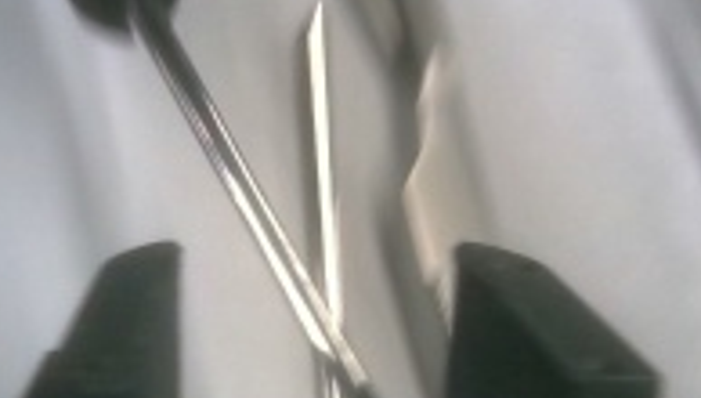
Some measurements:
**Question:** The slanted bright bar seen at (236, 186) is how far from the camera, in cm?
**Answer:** Roughly 21 centimetres.

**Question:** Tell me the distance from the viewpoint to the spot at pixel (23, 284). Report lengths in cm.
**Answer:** The camera is 19 centimetres from the spot at pixel (23, 284).

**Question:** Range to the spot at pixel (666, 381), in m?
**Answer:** The depth is 0.21 metres.

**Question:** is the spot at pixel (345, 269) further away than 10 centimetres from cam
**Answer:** Yes

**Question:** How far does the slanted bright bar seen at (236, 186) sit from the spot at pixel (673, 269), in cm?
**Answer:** Somewhere around 12 centimetres.

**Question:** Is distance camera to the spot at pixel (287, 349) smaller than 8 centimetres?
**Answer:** No

